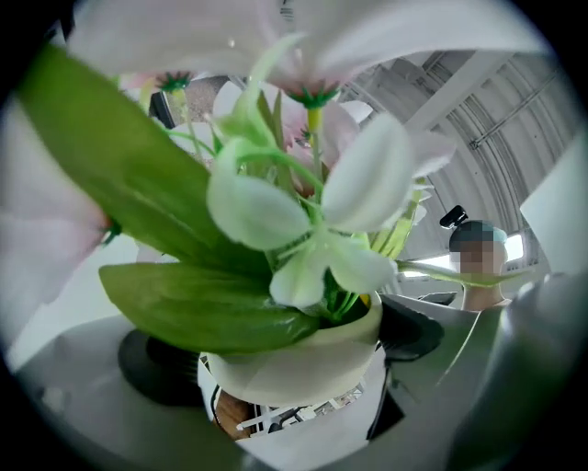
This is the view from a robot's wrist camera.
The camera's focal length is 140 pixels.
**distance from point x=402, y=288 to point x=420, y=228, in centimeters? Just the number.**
100

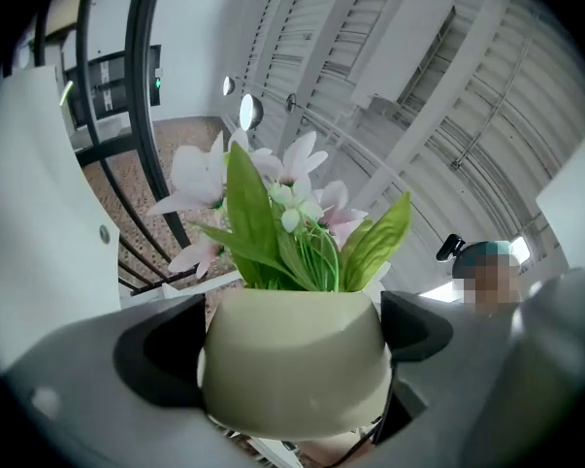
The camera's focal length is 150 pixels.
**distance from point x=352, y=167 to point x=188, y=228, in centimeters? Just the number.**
244

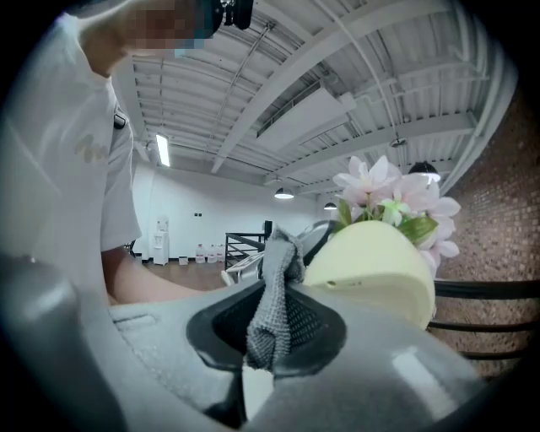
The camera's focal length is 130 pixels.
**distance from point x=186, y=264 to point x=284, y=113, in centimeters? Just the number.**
396

